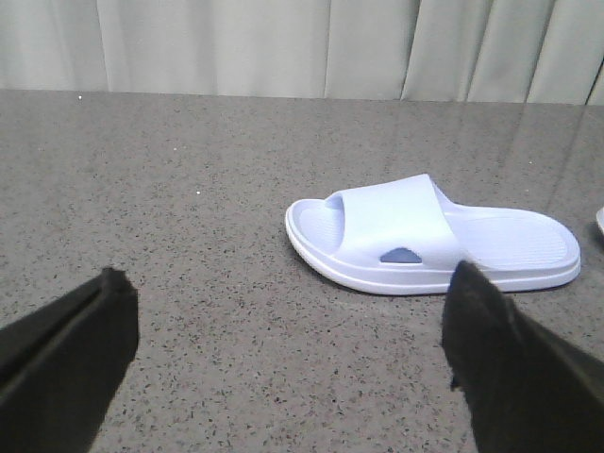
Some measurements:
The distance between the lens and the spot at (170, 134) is 57.7 centimeters.
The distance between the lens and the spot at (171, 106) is 65.5 centimeters.
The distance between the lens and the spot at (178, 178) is 48.5 centimeters.
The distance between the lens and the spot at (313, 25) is 64.2 centimeters.
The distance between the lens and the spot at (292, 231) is 37.3 centimeters.
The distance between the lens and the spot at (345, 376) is 29.0 centimeters.
